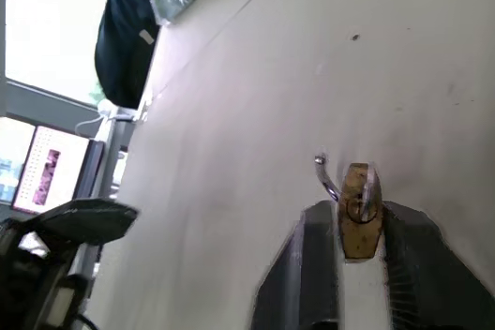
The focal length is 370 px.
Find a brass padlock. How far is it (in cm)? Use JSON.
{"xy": [358, 232], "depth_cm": 9.2}
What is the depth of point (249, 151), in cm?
22.8
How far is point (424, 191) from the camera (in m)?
0.119
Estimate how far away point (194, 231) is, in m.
0.270
